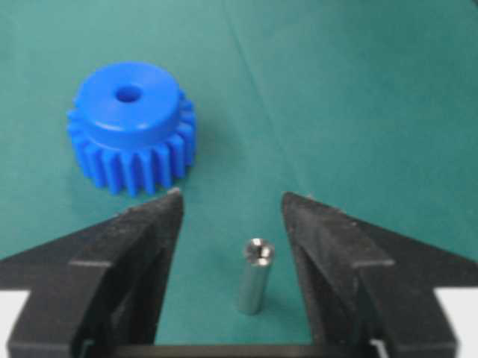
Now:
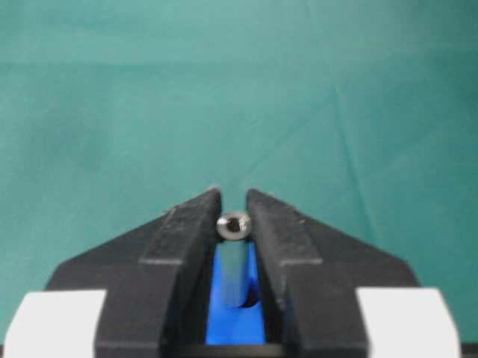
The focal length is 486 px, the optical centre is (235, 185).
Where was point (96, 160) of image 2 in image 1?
[10, 50]
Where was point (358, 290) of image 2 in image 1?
on the gripper
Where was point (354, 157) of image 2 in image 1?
[238, 33]
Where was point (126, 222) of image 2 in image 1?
[38, 90]
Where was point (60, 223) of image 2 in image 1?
out of view
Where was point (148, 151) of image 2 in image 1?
[56, 41]
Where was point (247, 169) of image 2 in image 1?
[145, 47]
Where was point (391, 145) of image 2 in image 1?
[270, 23]
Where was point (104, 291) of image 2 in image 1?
on the gripper
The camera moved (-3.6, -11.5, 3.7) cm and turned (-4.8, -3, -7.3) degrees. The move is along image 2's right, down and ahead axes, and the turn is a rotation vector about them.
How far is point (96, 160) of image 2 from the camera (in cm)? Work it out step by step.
Same point in image 1: (10, 50)
Lens distortion: small
Without the rotation = (10, 50) rotated by (4.8, 3, 7.3) degrees = (56, -18)
Parallax in y = -18 − 160 = -178 px
Pixels from centre = -18 − 185 = -203 px
Depth = (focal length × move down − pixels from centre × move ahead) ÷ parallax = (486 × (-11.5) − (-203) × 3.7) ÷ (-178) = (-5589 − (-751.1)) ÷ (-178) = -4837.9 ÷ (-178) = 27.2 cm
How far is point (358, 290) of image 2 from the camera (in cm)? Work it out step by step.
Same point in image 1: it moves with the camera, so can't triangulate
Estimated depth ≈ 7.5 cm
